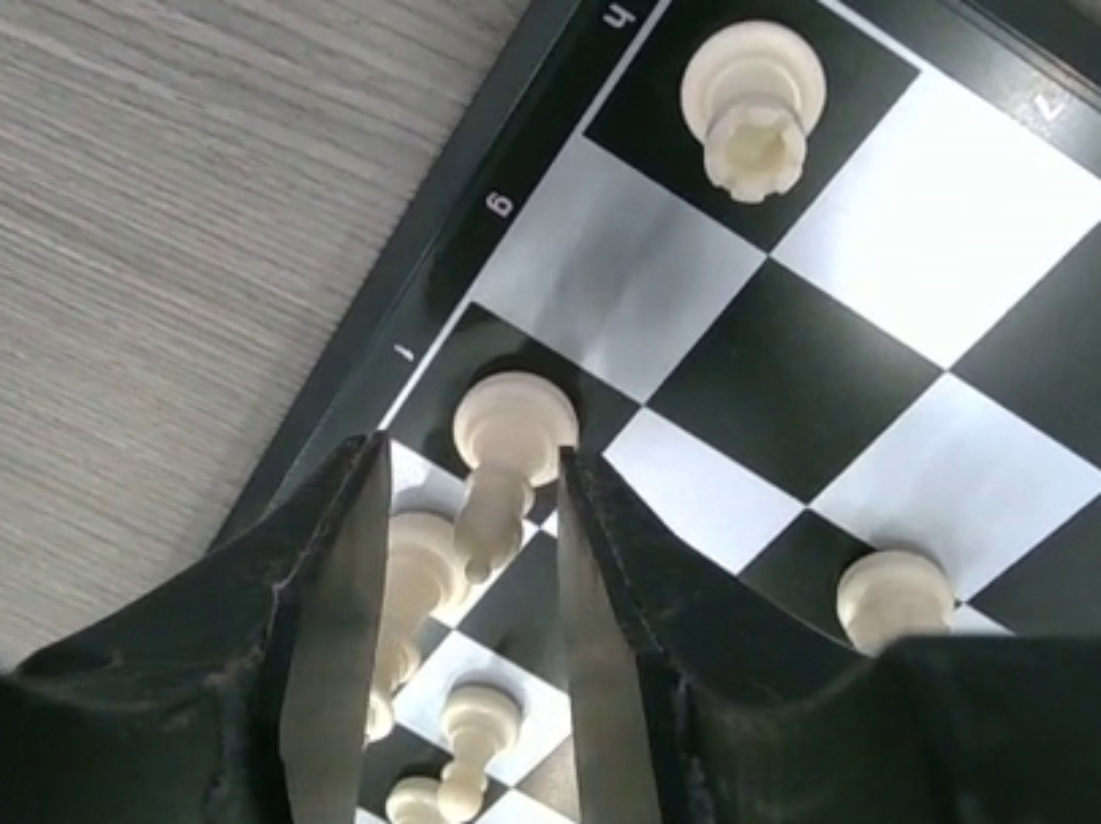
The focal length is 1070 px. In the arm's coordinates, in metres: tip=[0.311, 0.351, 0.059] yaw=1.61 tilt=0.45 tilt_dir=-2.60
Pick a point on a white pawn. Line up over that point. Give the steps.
White pawn: at (517, 422)
Where the gripper would land: (491, 416)
Gap right in the picture ≈ 0.004 m
Gap up in the picture ≈ -0.001 m
Picture right, in the arm's axes = (cos(yaw), sin(yaw)) = (cos(1.61), sin(1.61)) = (-0.039, 0.999)
Picture up, in the arm's axes = (-sin(yaw), cos(yaw)) = (-0.999, -0.039)
Move = gap right · picture right + gap up · picture up = 0.004 · (-0.039, 0.999) + (-0.001) · (-0.999, -0.039) = (0.001, 0.004) m
Target = tip + move = (0.311, 0.351) + (0.001, 0.004) = (0.312, 0.355) m
Distance to move = √(0.001² + 0.004²) = 0.004 m
Lined up before moving (within 0.02 m)? 0.004 < 0.02, so yes
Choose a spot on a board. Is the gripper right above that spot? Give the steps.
Board: at (1031, 344)
Where the gripper would land: (491, 416)
Gap right in the picture ≈ 0.075 m
Gap up in the picture ≈ 0.017 m
Picture right, in the arm's axes = (cos(yaw), sin(yaw)) = (cos(1.61), sin(1.61)) = (-0.039, 0.999)
Picture up, in the arm's axes = (-sin(yaw), cos(yaw)) = (-0.999, -0.039)
Move = gap right · picture right + gap up · picture up = 0.075 · (-0.039, 0.999) + 0.017 · (-0.999, -0.039) = (-0.020, 0.074) m
Target = tip + move = (0.311, 0.351) + (-0.020, 0.074) = (0.291, 0.425) m
Distance to move = √((-0.020)² + 0.074²) = 0.077 m
Lined up (within 0.02 m)? 0.077 ≥ 0.02, so no
